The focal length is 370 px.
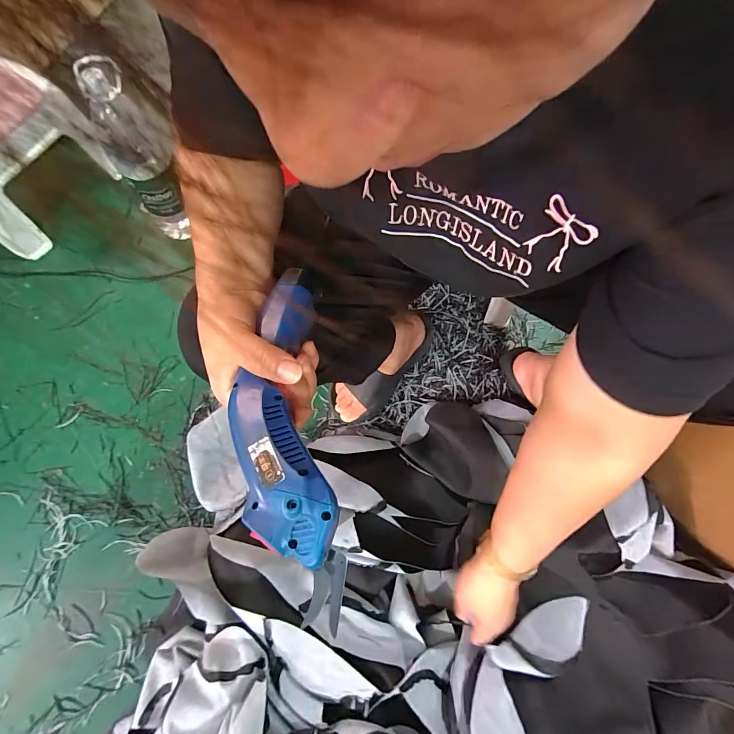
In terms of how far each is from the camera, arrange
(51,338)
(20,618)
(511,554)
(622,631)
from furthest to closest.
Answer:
1. (51,338)
2. (20,618)
3. (622,631)
4. (511,554)

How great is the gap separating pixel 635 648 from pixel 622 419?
43.3cm

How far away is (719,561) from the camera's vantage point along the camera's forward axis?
0.54 m

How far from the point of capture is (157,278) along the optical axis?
0.80 meters

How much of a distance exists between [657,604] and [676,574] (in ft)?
0.16

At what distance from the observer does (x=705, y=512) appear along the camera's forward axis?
1.793ft

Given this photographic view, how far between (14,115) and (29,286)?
335mm

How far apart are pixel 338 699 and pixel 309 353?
443 millimetres

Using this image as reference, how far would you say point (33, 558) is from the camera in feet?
2.06

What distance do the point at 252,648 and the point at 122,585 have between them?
0.917 ft

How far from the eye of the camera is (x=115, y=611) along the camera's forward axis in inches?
23.89

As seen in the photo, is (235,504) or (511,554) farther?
(235,504)

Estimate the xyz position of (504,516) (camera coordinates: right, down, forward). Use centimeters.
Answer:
(13.7, 14.9, 37.4)

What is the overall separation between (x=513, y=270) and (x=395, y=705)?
0.53 meters

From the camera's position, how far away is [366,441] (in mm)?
666

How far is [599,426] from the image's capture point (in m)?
0.27

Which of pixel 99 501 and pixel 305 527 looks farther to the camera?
pixel 99 501

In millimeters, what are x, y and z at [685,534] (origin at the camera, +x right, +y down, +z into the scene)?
(497, 261, 583)

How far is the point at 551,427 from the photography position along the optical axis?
309 mm

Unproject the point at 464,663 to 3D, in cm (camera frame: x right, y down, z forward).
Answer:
(12.1, 36.8, 46.5)

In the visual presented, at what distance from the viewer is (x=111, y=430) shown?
27.56 inches

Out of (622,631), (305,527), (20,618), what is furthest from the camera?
(20,618)

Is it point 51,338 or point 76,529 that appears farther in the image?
point 51,338
